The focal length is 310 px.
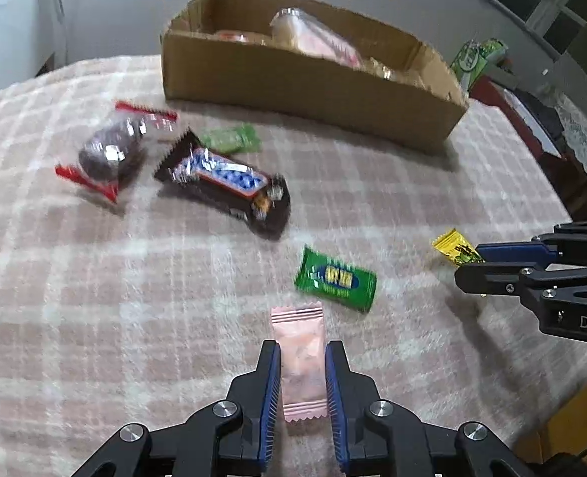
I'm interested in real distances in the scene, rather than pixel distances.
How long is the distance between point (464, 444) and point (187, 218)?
169 mm

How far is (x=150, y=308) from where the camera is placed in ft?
0.455

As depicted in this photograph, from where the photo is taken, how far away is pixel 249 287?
157 millimetres

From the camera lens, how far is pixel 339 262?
17.1 centimetres

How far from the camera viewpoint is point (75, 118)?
19.5cm

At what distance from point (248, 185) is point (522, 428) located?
25.0 centimetres

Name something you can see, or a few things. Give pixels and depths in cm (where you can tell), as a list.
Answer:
- green packet (479, 54): 66.1 cm
- checked tablecloth (33, 288)
- pink candy packet (301, 355): 12.0 cm
- pale green candy (231, 137): 20.8 cm
- cardboard box (308, 83): 21.0 cm
- yellow packet (453, 246): 17.6 cm

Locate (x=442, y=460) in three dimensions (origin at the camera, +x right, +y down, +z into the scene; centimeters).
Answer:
(3.8, 5.5, 5.6)

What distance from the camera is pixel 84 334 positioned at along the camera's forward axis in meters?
0.122

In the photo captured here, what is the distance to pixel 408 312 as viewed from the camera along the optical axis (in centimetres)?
17.1

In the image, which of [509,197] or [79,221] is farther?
[509,197]

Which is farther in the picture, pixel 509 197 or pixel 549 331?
pixel 509 197

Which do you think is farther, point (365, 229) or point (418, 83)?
point (418, 83)

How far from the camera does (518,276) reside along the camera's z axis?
0.123 metres

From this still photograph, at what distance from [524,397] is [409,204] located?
0.568 feet

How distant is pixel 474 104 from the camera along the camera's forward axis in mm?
383

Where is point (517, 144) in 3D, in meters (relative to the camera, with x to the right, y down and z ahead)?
(0.332, -0.152, 0.359)

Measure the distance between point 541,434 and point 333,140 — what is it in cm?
29.0
